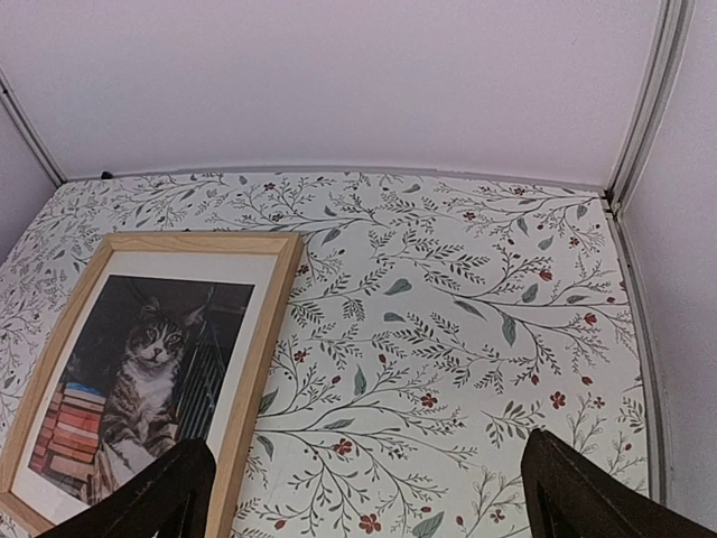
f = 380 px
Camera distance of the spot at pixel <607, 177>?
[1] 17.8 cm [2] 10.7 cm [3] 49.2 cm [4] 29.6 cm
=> [3] 49.2 cm
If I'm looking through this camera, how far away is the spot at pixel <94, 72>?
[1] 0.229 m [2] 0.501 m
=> [2] 0.501 m
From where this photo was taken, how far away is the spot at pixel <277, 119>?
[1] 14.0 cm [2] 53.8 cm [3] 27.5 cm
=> [2] 53.8 cm
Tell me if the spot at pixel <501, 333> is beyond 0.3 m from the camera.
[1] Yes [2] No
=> [1] Yes
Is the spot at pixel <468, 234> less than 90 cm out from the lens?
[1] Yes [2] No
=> [1] Yes
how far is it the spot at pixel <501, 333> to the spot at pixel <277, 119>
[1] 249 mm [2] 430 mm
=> [2] 430 mm
